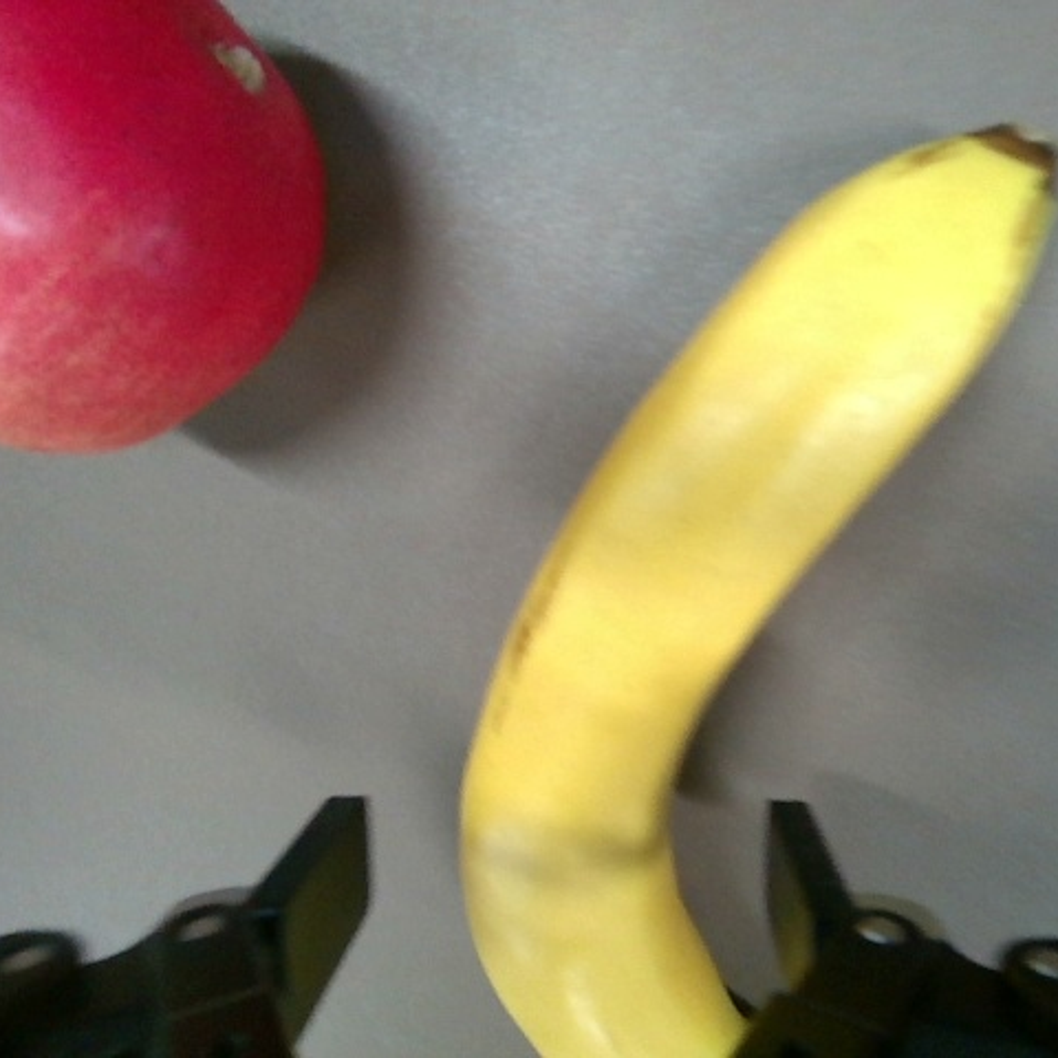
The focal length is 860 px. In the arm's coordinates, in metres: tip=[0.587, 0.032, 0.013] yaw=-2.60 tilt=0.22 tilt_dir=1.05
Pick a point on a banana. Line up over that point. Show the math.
Banana: at (721, 549)
Going straight down, the gripper lands at: (566, 861)
Gap right in the image ≈ 0.032 m
Gap up in the image ≈ 0.066 m
Image right, in the arm's axes = (cos(yaw), sin(yaw)) = (cos(-2.60), sin(-2.60)) = (-0.857, -0.516)
Image up, in the arm's axes = (-sin(yaw), cos(yaw)) = (0.516, -0.857)
Move = gap right · image right + gap up · image up = 0.032 · (-0.857, -0.516) + 0.066 · (0.516, -0.857) = (0.007, -0.073) m
Target = tip + move = (0.587, 0.032) + (0.007, -0.073) = (0.594, -0.041) m
Length of the move = √(0.007² + (-0.073)²) = 0.073 m
Lined up before moving (within 0.02 m)? 0.073 ≥ 0.02, so no
